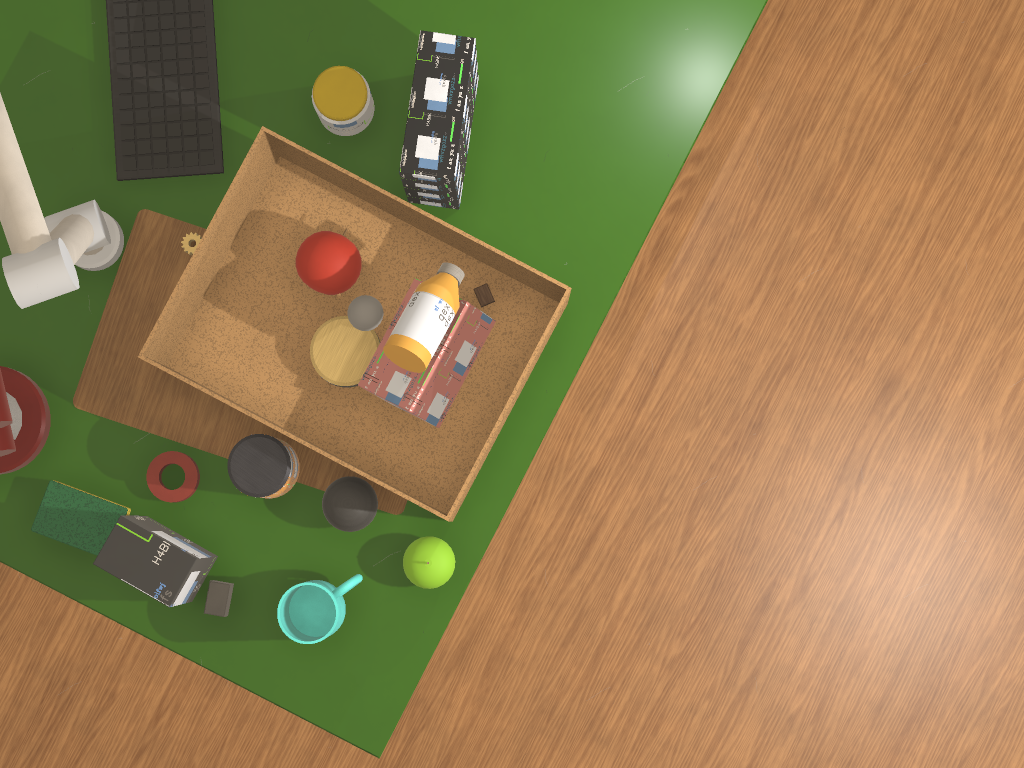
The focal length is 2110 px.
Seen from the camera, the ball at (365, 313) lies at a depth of two hundred forty-nine centimetres.
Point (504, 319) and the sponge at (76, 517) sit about fifty-seven centimetres from each other.
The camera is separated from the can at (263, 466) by two hundred forty-five centimetres.
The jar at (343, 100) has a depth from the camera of two hundred forty-nine centimetres.
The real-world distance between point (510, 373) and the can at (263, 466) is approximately thirty-three centimetres.
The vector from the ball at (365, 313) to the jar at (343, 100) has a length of twenty-five centimetres.
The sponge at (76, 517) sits two hundred fifty-three centimetres from the camera.
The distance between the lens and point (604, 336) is three hundred twenty-three centimetres.
